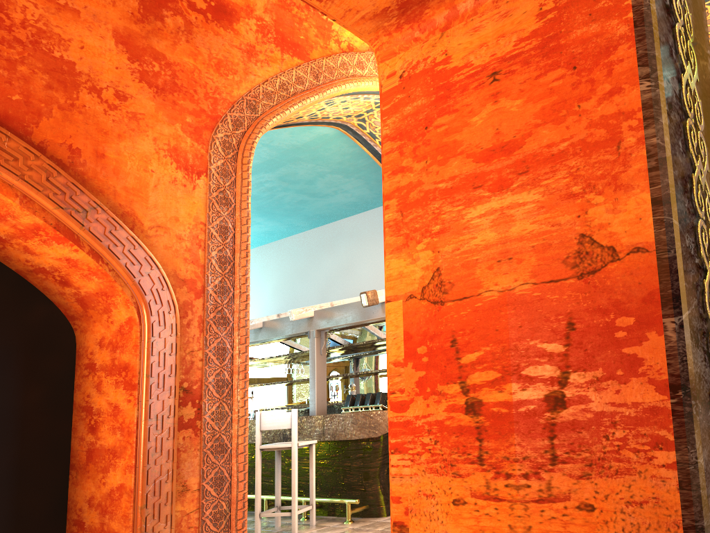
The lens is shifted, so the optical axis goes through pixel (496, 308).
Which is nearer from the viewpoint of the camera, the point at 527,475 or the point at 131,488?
the point at 527,475

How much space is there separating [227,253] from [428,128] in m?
2.39

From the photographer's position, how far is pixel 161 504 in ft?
11.2

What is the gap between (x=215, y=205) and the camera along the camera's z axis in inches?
157

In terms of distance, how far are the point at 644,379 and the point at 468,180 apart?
943mm

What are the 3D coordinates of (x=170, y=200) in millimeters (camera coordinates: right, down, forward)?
(-2088, -689, 3747)

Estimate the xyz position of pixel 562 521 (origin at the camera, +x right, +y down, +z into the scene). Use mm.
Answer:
(206, 634, 1761)

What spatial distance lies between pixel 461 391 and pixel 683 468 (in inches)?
30.4

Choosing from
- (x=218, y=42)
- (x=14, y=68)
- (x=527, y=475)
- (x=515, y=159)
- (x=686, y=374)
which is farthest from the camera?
(x=218, y=42)

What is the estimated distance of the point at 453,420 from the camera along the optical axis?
2023 mm

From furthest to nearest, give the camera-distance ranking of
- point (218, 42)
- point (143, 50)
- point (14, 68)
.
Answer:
point (218, 42) → point (143, 50) → point (14, 68)

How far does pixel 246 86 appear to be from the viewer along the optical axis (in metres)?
4.33

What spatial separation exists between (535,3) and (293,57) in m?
3.41

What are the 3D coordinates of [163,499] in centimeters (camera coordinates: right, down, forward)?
(-193, 111, 345)

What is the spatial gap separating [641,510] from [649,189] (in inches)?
35.7

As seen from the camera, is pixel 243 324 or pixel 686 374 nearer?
pixel 686 374

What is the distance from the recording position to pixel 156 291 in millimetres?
3567

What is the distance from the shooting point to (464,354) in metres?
2.03

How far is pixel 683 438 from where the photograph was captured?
1593 mm

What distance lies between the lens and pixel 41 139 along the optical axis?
3194mm

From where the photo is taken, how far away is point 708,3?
15.6ft

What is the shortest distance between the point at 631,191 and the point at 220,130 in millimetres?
3419
